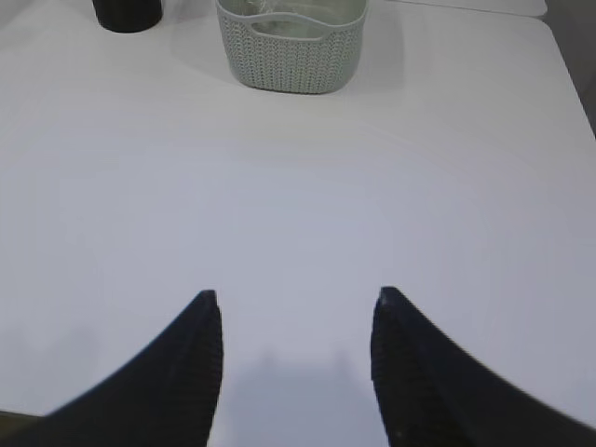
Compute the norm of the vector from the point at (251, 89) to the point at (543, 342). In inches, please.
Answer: 14.4 inches
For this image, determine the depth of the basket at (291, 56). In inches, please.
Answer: 18.0 inches
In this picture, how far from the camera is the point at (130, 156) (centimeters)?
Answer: 43.6 centimeters
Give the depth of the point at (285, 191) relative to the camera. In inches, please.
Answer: 16.6 inches
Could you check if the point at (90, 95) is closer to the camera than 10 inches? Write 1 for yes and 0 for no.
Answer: 0
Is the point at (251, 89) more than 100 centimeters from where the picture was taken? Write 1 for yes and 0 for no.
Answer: 0
